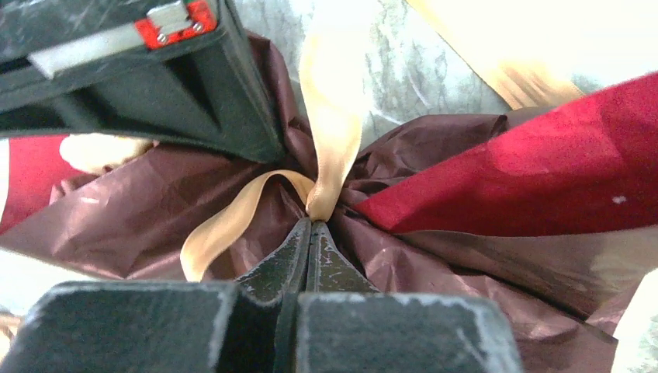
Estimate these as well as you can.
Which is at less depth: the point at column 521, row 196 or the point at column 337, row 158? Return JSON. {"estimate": "point at column 521, row 196"}
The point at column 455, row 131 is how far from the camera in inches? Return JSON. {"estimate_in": 6.0}
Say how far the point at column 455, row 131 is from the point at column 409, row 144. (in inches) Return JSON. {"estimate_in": 0.8}
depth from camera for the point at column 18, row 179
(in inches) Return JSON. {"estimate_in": 7.4}
